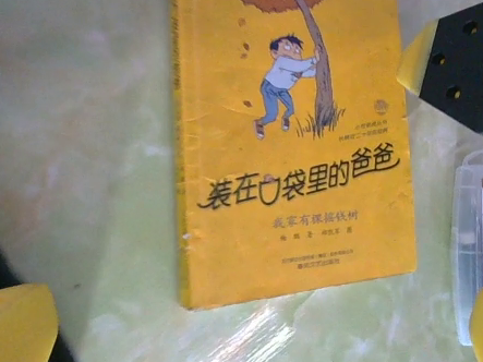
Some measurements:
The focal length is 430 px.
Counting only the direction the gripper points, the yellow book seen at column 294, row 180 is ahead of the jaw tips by 13.3 cm.
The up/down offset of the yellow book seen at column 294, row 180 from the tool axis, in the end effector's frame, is 6.1 cm down.
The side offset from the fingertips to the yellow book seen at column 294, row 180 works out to 1.7 cm to the right.
